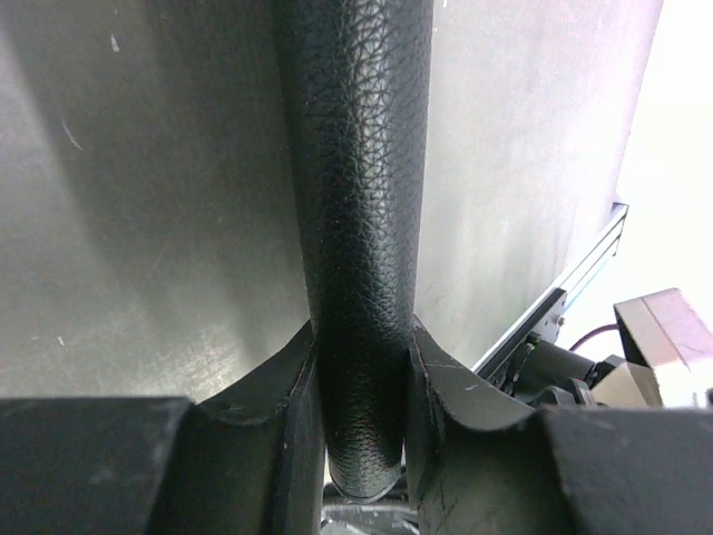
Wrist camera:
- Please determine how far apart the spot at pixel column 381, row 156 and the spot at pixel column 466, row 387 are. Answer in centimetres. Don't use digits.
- five centimetres
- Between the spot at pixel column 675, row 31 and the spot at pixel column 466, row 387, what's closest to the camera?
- the spot at pixel column 466, row 387
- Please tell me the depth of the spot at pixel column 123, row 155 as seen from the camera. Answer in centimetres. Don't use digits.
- eleven centimetres
